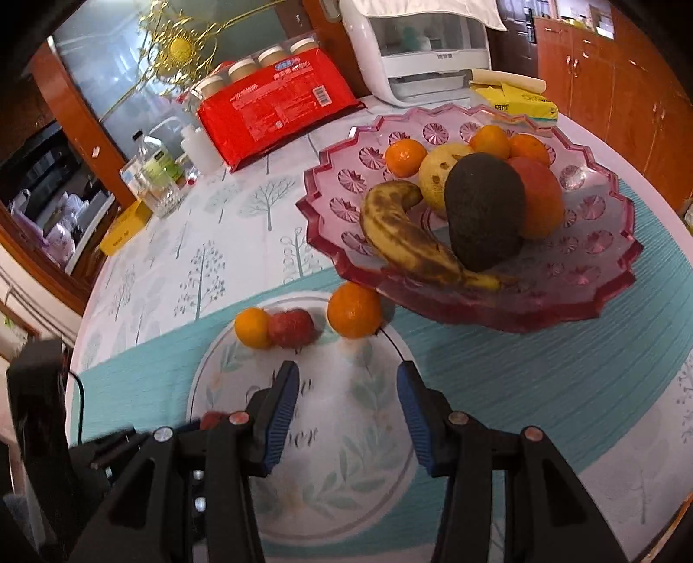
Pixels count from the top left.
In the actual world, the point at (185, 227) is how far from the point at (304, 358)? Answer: 348 millimeters.
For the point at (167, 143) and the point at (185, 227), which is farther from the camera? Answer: The point at (167, 143).
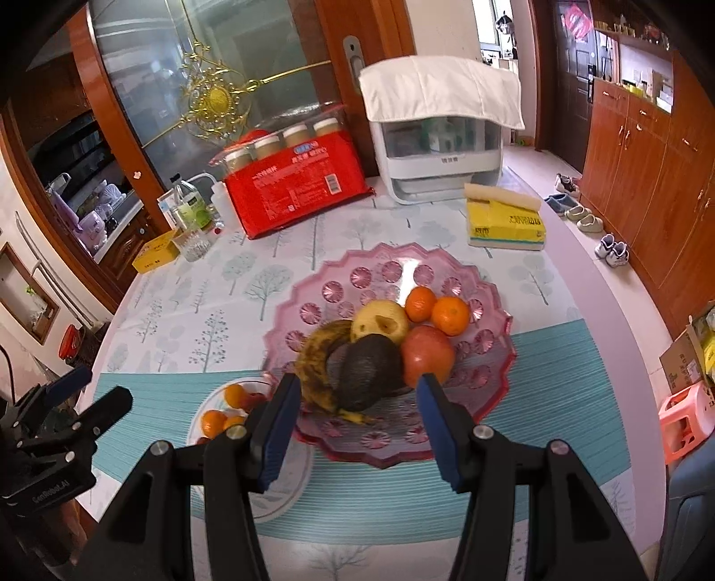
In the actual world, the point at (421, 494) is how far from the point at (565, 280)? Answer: 376 millimeters.
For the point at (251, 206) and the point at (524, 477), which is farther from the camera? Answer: The point at (251, 206).
